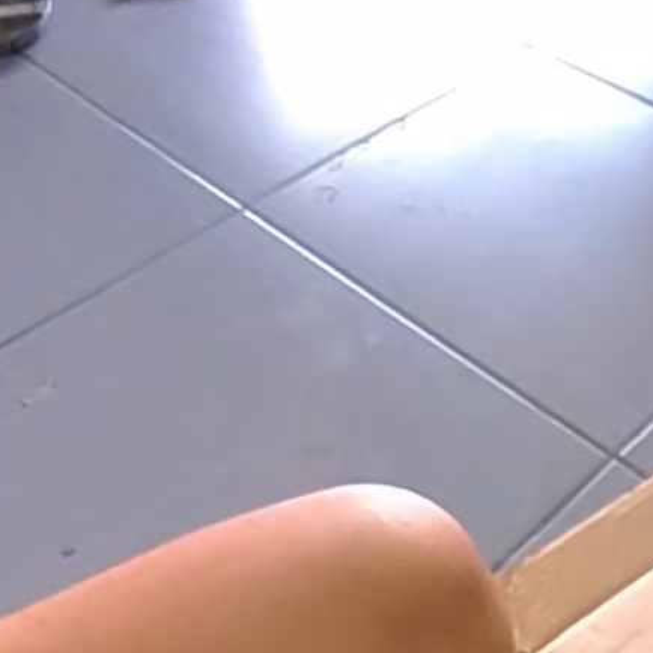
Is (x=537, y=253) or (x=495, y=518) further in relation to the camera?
(x=537, y=253)

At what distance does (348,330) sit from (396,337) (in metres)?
0.038

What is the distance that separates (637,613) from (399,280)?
39.7 cm

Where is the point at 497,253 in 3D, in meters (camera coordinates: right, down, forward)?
(0.152, -0.065, 0.902)

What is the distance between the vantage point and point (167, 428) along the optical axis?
74.7cm

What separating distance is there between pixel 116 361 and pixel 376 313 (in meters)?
0.205

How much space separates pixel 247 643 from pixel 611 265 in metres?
0.601

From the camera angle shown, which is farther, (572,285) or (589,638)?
(572,285)

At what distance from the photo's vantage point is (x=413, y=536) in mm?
408

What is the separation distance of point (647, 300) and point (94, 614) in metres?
0.620

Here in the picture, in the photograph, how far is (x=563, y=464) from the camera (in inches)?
27.54

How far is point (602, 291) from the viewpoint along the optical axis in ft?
2.941

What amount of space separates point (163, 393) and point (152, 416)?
22 millimetres

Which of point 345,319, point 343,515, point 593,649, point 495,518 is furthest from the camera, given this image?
point 345,319

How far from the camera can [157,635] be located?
40.4 centimetres

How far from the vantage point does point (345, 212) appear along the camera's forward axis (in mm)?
930

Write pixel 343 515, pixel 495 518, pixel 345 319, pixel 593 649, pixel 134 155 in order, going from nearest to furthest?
pixel 343 515, pixel 593 649, pixel 495 518, pixel 345 319, pixel 134 155

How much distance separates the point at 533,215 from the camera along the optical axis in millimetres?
902

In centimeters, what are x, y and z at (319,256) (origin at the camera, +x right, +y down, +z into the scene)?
(-0.5, -6.0, 88.1)

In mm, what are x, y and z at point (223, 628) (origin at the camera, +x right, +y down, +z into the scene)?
(-39, 117, 398)

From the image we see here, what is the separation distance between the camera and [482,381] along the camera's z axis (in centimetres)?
75.8

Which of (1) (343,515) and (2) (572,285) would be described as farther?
(2) (572,285)

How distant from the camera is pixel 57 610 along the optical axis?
17.11 inches
